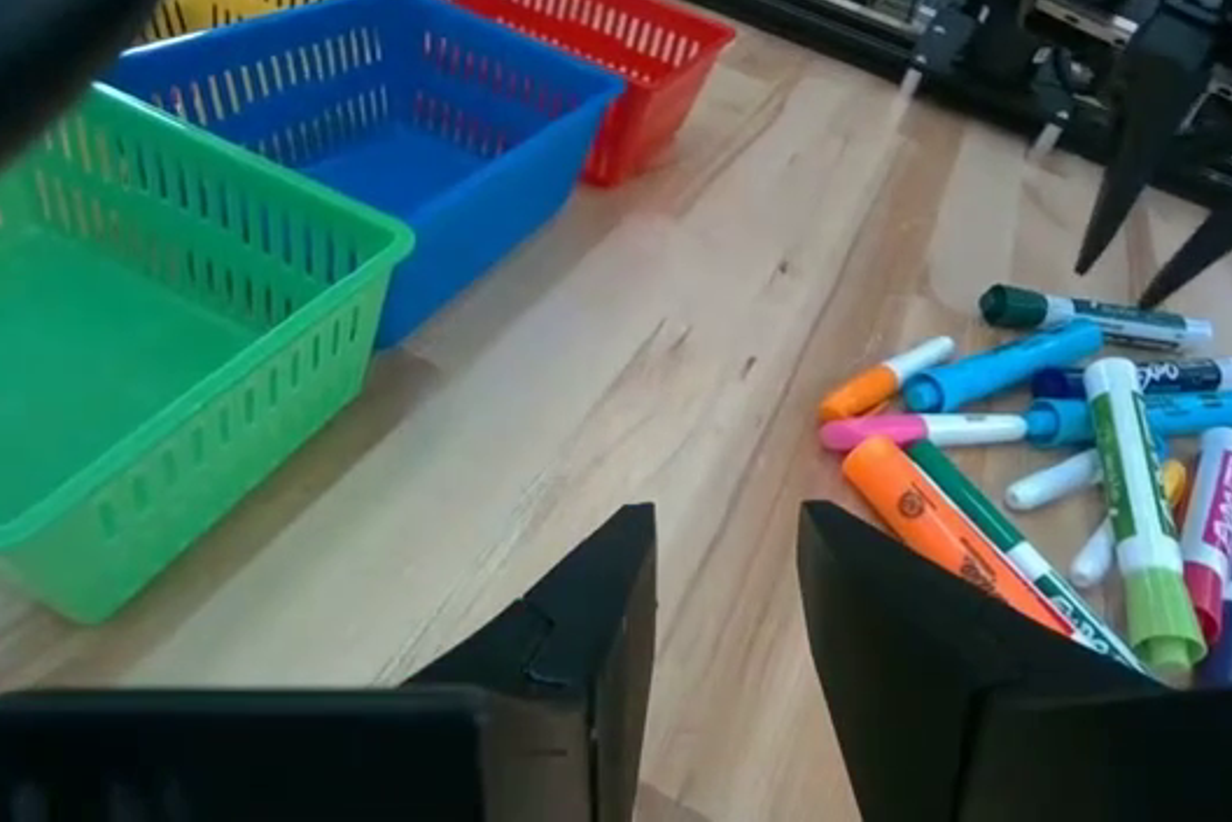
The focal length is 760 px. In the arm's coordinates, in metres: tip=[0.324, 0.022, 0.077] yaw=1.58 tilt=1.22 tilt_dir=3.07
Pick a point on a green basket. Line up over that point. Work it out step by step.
Green basket: at (75, 381)
Going straight down, the gripper lands at: (630, 791)
Error right in the picture: about -0.158 m
Error up in the picture: about 0.086 m
Picture right, in the arm's axes = (cos(yaw), sin(yaw)) = (cos(1.58), sin(1.58)) = (-0.009, 1.000)
Picture up, in the arm's axes = (-sin(yaw), cos(yaw)) = (-1.000, -0.009)
Move = error right * picture right + error up * picture up = -0.158 * (-0.009, 1.000) + 0.086 * (-1.000, -0.009) = (-0.085, -0.159) m
Goal = tip + move = (0.324, 0.022) + (-0.085, -0.159) = (0.239, -0.137) m
Length of the move = sqrt((-0.085)^2 + (-0.159)^2) = 0.180 m
Lined up to begin with (within 0.02 m)? 0.180 >= 0.02, so no
